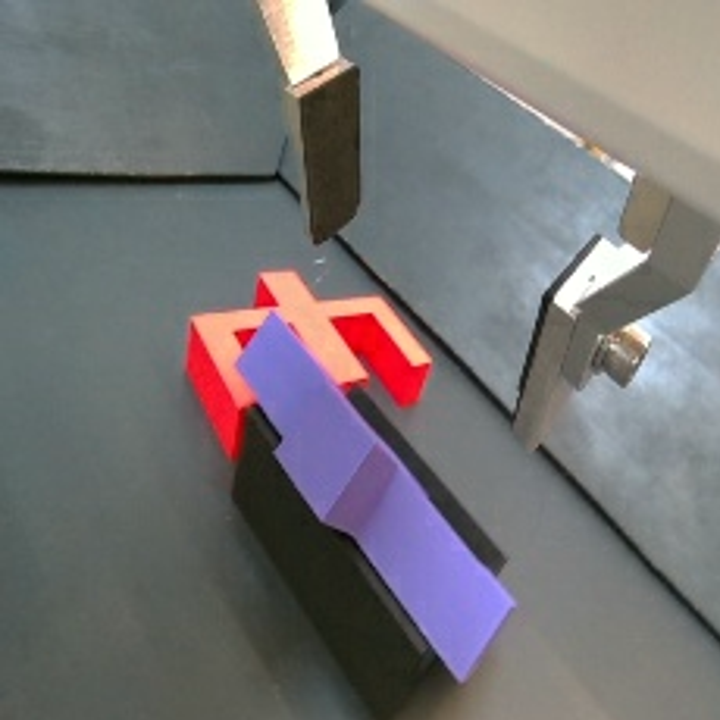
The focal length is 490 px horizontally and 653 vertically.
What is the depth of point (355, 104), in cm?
14.5
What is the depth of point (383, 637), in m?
0.204
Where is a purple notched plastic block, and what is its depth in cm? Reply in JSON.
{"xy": [336, 461], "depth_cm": 18.5}
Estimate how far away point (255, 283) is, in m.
0.402
